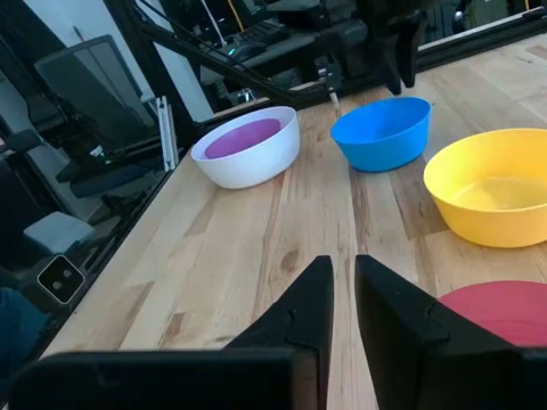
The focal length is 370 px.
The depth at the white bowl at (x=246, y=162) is 0.486 metres.
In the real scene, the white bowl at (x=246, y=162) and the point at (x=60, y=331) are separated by 0.273 metres, point to point.
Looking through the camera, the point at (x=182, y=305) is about 0.363 metres away.
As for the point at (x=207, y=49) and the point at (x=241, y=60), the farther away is the point at (x=241, y=60).
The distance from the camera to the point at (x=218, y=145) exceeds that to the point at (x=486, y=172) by 0.276 metres.
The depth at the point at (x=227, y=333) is 0.309 metres.
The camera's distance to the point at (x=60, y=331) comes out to 0.405 metres.
